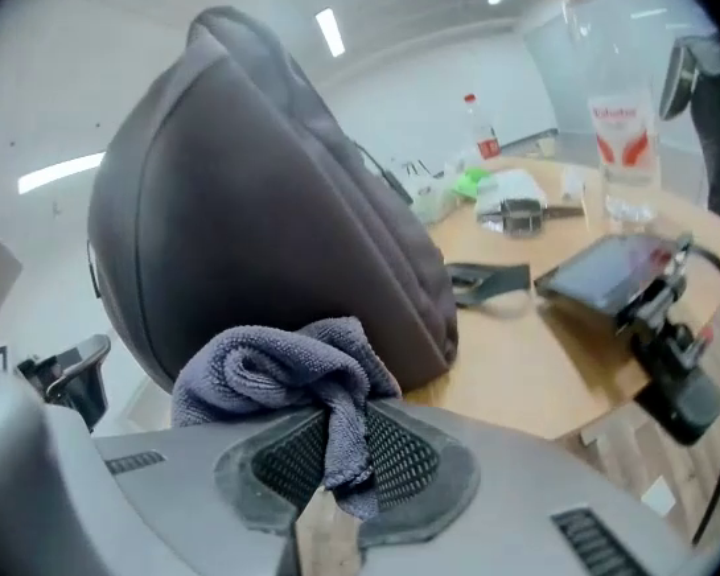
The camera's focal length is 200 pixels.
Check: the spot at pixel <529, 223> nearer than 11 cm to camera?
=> No
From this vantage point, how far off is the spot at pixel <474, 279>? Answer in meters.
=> Somewhere near 0.222 m.
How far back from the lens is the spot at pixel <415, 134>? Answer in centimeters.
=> Estimated at 351.9 cm.
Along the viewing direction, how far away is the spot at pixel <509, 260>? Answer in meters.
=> Close to 0.223 m.
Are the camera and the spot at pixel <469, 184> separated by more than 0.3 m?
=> Yes
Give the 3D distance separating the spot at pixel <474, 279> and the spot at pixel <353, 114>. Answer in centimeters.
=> Straight line: 473.6 cm.
